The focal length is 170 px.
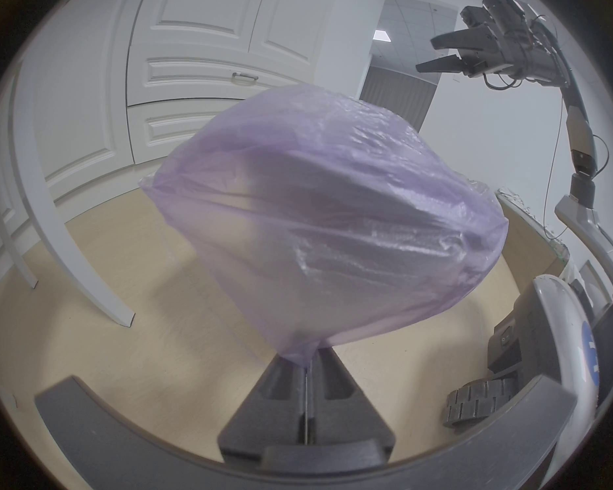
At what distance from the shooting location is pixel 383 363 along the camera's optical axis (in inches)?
8.67

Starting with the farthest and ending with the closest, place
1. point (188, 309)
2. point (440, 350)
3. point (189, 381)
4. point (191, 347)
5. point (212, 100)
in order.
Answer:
point (212, 100)
point (440, 350)
point (188, 309)
point (191, 347)
point (189, 381)

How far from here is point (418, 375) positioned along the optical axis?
0.208 metres

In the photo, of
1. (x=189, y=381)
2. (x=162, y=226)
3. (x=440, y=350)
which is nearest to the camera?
(x=189, y=381)

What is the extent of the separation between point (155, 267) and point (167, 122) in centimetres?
46.0

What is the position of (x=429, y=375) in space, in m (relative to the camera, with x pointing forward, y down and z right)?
(0.207, 0.225, 0.213)

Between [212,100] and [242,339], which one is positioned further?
[212,100]

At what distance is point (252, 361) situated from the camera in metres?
0.194

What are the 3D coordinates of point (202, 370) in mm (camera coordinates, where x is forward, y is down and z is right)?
(166, 163, -135)

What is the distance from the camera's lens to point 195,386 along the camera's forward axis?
0.488ft

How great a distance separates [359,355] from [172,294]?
1.040ft

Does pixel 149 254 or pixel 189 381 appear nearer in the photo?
pixel 189 381

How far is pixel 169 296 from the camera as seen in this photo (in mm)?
222

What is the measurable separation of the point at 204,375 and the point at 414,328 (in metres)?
0.360

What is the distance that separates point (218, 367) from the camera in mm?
176

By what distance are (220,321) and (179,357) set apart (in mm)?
80

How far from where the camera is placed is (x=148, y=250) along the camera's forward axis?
26.9 cm

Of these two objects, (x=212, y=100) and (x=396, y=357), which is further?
(x=212, y=100)

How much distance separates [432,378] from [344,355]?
0.177 meters

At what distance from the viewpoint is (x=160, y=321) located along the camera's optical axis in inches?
7.51

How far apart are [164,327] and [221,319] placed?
0.090m

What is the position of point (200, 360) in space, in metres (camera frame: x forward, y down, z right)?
(0.175, 0.154, -0.140)

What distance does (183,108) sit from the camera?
367 mm
